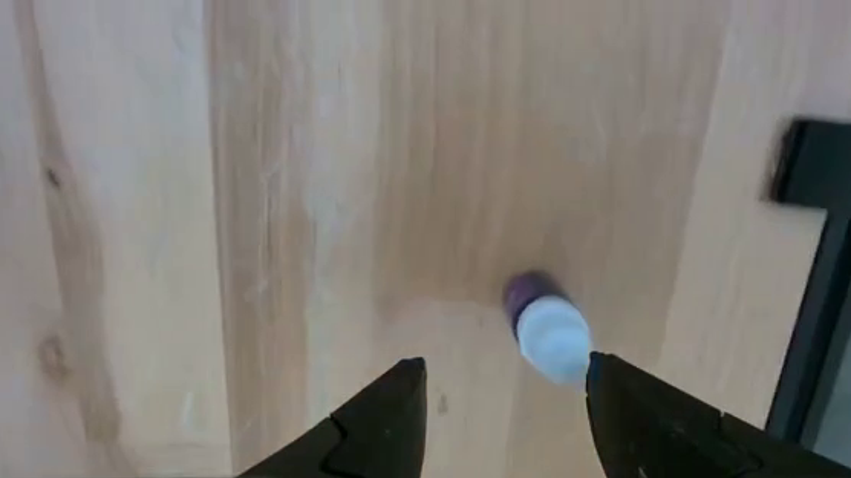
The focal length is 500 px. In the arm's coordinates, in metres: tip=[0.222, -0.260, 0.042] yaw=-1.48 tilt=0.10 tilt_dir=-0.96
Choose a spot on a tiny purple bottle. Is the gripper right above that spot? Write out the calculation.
Tiny purple bottle: pixel (547, 325)
Going straight down, the gripper lands at: (476, 294)
Error right in the image ≈ 0.013 m
Error up in the image ≈ 0.003 m
Image right, in the arm's axes = (cos(yaw), sin(yaw)) = (cos(-1.48), sin(-1.48)) = (0.091, -0.996)
Image up, in the arm's axes = (-sin(yaw), cos(yaw)) = (0.996, 0.091)
Move = error right × image right + error up × image up = 0.013 × (0.091, -0.996) + 0.003 × (0.996, 0.091) = (0.004, -0.013) m
Target = tip + move = (0.222, -0.260) + (0.004, -0.013) = (0.226, -0.273) m
Distance to move = √(0.004² + (-0.013)²) = 0.014 m
Lined up (within 0.02 m)? 0.014 < 0.02, so yes
